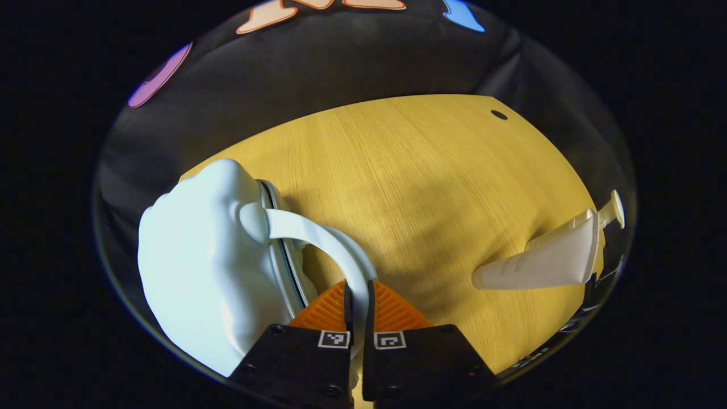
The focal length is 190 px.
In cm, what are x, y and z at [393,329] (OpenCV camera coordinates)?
(1.6, 7.4, 7.6)

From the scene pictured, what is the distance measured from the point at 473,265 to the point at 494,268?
0.052 meters

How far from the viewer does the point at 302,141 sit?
1.056 ft

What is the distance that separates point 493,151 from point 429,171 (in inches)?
6.80

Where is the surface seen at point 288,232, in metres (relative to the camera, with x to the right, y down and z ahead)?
(-0.059, 0.022, 0.134)

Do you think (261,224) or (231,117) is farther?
(231,117)

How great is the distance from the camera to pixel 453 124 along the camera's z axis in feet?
1.054

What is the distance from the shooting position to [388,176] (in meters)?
0.261

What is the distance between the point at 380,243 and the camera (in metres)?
0.214

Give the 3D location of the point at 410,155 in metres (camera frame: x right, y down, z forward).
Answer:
(0.078, -0.097, 0.280)

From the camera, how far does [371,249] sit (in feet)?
0.694

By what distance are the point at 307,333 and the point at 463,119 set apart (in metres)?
0.481

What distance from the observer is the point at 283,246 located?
14.9 centimetres

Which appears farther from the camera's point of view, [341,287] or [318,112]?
[318,112]

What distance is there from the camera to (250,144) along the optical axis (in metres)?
0.345

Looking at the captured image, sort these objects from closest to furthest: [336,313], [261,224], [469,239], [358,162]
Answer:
[336,313]
[261,224]
[469,239]
[358,162]

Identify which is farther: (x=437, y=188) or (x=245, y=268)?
(x=437, y=188)

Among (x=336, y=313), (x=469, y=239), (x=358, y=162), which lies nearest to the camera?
(x=336, y=313)

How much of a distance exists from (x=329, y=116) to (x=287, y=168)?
183 mm

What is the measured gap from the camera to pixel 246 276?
0.102 m

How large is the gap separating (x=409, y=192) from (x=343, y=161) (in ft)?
0.396

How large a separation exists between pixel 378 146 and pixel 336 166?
0.274 feet

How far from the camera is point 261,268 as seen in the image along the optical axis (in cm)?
11.8
